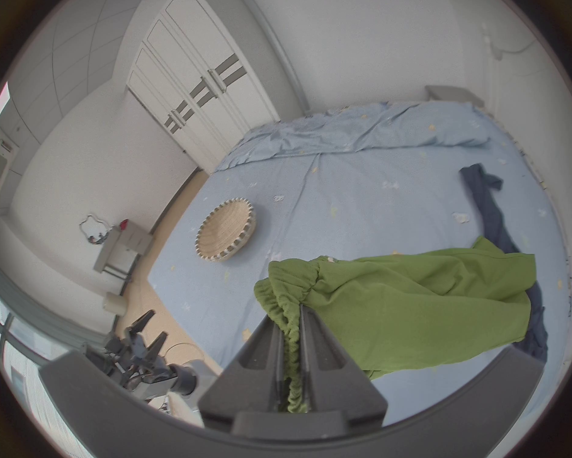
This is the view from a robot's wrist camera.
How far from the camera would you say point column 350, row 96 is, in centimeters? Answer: The depth is 112.1 centimeters.
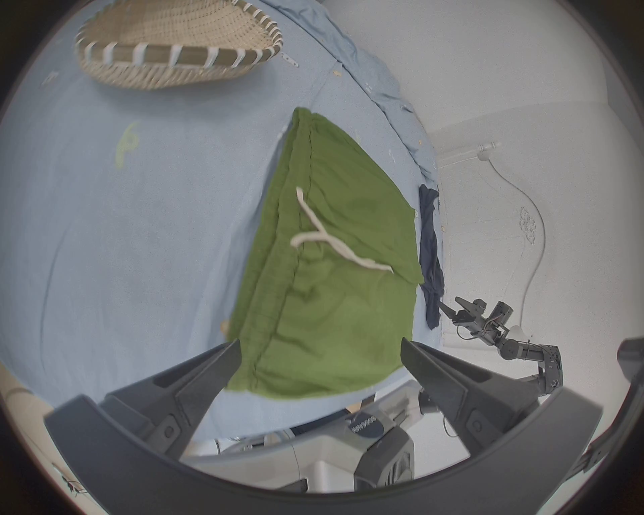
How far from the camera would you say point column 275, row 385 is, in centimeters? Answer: The depth is 15.2 centimeters.
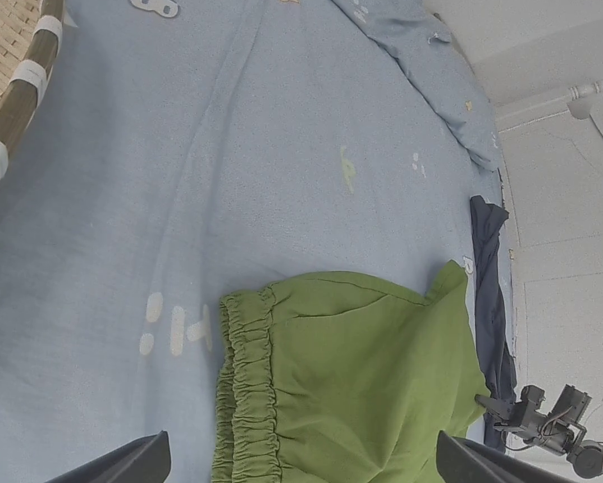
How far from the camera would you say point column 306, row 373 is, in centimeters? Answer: The depth is 18.8 centimeters.
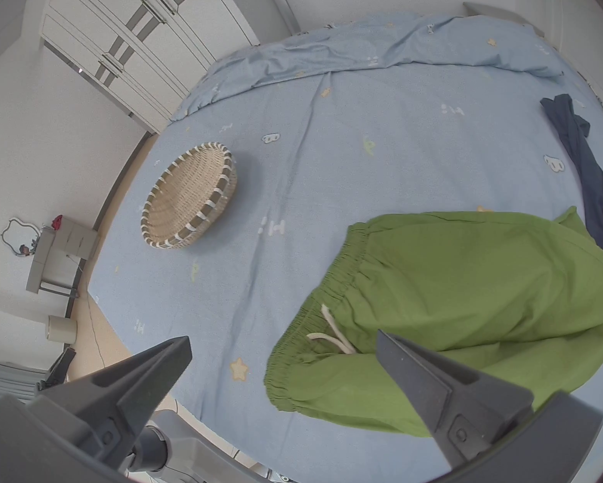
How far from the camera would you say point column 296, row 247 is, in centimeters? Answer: The depth is 31.5 centimeters.
